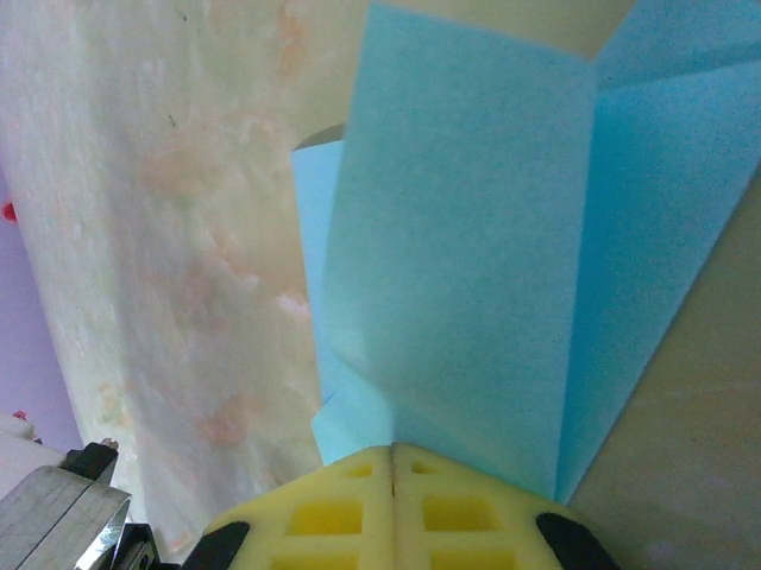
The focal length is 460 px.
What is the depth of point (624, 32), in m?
0.05
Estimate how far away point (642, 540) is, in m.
0.06
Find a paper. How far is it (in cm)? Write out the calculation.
Location: (450, 299)
Endpoints: (487, 470), (541, 46)
Size in pixels = sqrt((541 - 487)**2 + (470 - 46)**2) = 427 px
Physical size ~ 6.1 cm
Distance from the camera = focal length * physical size / size in pixels = 460 * 6.1 / 427 = 6.6 cm
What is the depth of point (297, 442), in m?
0.13
